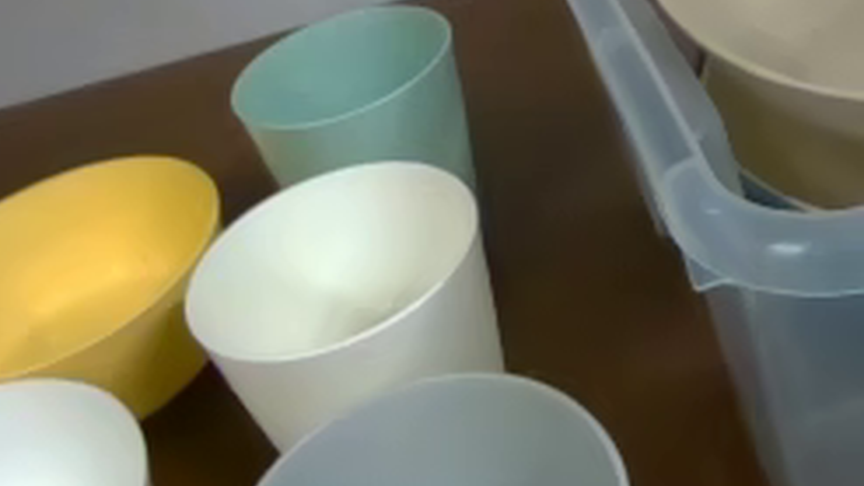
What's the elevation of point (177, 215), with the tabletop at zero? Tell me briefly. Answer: It's 2.9 cm up.
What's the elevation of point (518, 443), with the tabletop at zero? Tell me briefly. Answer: It's 7.3 cm up.
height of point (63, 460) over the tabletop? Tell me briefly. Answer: Its height is 3.1 cm.
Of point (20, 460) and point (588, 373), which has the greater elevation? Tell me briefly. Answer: Point (20, 460) is higher.
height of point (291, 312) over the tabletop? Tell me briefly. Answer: Its height is 5.8 cm.
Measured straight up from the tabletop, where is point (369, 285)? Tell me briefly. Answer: Its height is 5.4 cm.
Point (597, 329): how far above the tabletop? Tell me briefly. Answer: It's 0.0 cm up.
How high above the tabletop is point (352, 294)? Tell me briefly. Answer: Its height is 5.3 cm.
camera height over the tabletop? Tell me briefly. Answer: It's 24.9 cm up.
